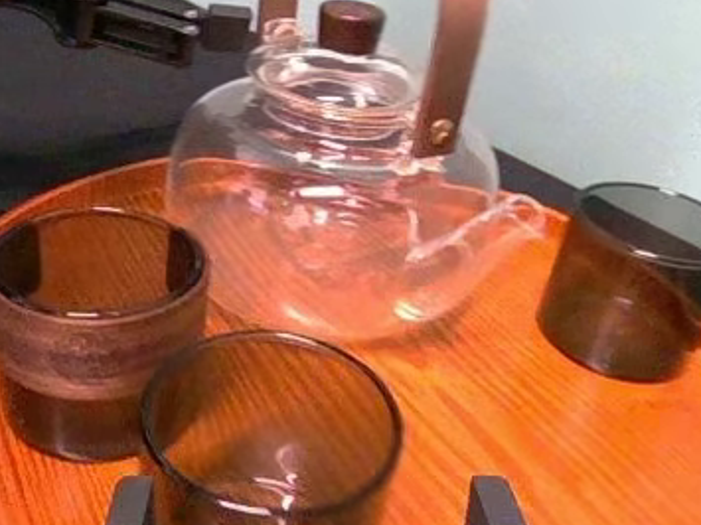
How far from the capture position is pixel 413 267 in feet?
0.97

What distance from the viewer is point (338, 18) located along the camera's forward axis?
0.30 meters

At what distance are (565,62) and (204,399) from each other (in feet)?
1.24

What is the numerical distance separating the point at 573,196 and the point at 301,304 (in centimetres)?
26.9

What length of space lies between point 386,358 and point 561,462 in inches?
3.07

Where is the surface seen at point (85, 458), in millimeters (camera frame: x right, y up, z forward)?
(-85, -63, 243)

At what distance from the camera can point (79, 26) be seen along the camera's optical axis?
30.1 centimetres

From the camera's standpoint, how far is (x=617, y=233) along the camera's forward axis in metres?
0.34

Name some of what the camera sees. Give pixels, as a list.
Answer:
- glass (269,472)

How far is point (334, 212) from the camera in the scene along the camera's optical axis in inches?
11.41

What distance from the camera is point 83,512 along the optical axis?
9.01 inches

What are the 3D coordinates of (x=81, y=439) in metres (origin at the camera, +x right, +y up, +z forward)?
(-0.084, -0.056, 0.238)

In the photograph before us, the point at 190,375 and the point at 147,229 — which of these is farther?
the point at 147,229

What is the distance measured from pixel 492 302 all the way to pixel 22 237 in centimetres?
21.2

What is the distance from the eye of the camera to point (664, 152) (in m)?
0.48

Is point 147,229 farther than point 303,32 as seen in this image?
No

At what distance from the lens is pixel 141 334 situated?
0.729ft

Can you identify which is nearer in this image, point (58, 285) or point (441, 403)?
point (58, 285)
